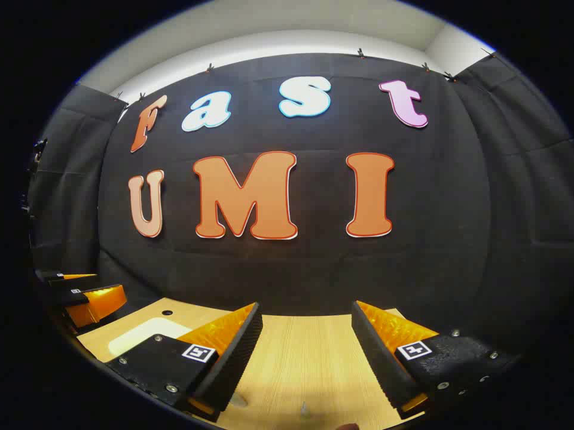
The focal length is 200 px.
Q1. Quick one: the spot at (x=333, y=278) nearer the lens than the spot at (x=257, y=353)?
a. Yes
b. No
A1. b

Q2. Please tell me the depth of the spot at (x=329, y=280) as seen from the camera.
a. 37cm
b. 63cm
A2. b

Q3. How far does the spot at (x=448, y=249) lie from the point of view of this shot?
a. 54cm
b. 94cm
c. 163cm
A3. a

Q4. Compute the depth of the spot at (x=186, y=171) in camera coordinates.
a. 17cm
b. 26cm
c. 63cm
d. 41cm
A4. c

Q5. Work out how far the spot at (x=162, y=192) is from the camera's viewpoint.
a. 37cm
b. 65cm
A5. b

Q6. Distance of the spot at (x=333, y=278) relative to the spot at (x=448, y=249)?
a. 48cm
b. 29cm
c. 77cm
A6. a

